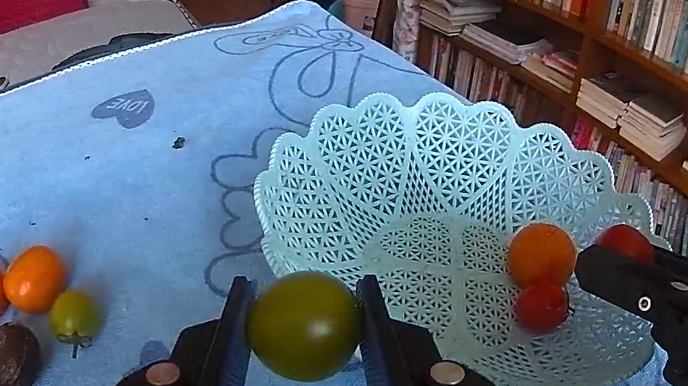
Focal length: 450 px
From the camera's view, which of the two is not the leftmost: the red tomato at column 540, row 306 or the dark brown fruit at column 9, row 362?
the red tomato
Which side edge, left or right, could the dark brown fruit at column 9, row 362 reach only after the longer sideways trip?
right
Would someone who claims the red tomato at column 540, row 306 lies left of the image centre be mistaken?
yes
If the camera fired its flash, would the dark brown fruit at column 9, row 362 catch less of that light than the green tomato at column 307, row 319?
yes
